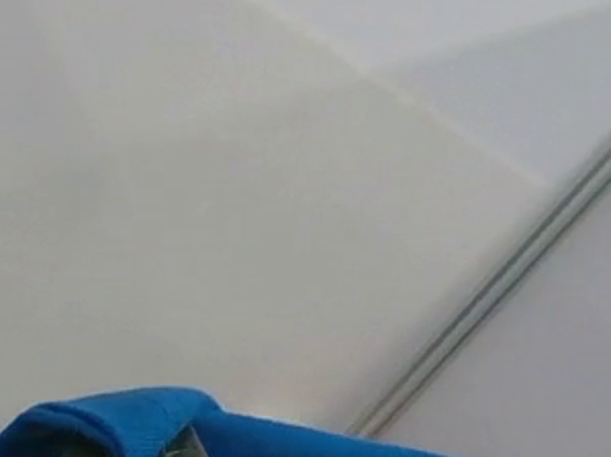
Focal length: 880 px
(1) The spot at (15, 327) — depth? [mm] No need to be exact. Answer in JSON.
Solution: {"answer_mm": 893}
(2) How far off is the spot at (362, 413) from whoever took this picture? [mm] No need to be exact. Answer in JSON.
Solution: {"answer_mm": 1228}
(3) From this vantage point, how far off is the spot at (238, 404)? [mm] No need to be exact. Answer in JSON.
Solution: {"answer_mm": 1111}
(4) What's the camera depth reading for the spot at (97, 327)? [mm] No need to be exact. Answer in JSON.
Solution: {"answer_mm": 942}
(5) Pick the farther one: the spot at (72, 327) or the spot at (446, 221). Answer in JSON.
Solution: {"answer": "spot at (446, 221)"}
(6) How distant is the spot at (72, 327) from the spot at (15, 327)? [mm] No need to be exact. Answer in JSON.
Solution: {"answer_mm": 64}
(7) What's the distance to the spot at (50, 284) from the camera position? [mm] No need to be exact. Answer in JSON.
Solution: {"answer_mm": 883}
